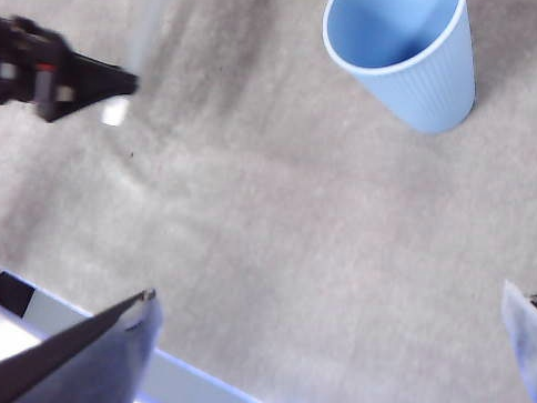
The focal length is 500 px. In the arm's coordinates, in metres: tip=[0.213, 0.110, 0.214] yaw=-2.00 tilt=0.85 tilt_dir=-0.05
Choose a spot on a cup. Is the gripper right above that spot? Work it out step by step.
Cup: at (404, 34)
Spot straight below the gripper: (464, 370)
Gap right in the picture ≈ -0.012 m
Gap up in the picture ≈ 0.221 m
Picture right, in the arm's axes = (cos(yaw), sin(yaw)) = (cos(-2.00), sin(-2.00)) = (-0.416, -0.909)
Picture up, in the arm's axes = (-sin(yaw), cos(yaw)) = (0.909, -0.416)
Move = gap right · picture right + gap up · picture up = -0.012 · (-0.416, -0.909) + 0.221 · (0.909, -0.416) = (0.206, -0.081) m
New position = tip + move = (0.213, 0.110) + (0.206, -0.081) = (0.419, 0.029) m
Length of the move = √(0.206² + (-0.081)²) = 0.221 m
Lined up (within 0.02 m)? 0.221 ≥ 0.02, so no
